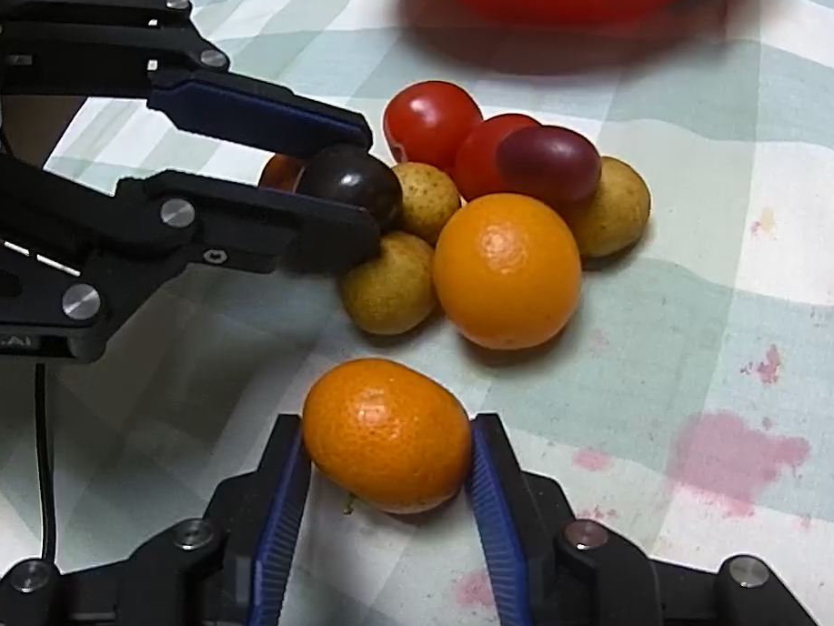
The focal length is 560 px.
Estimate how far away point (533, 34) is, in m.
0.209
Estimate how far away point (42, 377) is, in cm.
19.8
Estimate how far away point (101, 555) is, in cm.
14.6
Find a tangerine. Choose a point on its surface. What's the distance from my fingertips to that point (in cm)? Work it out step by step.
Where the fingertips would meet: at (390, 443), depth ≈ 12.9 cm
Tangerine: at (386, 448), depth ≈ 10.1 cm
Ahead = object depth − fingertip depth = 10.1 − 12.9 = -2.8 cm
Right of the fingertips ≈ -0.1 cm
Down from the fingertips ≈ -0.7 cm
Total distance = √(ahead² + right² + down²) = √((-2.8)² + (-0.1)² + (-0.7)²) = 2.9 cm
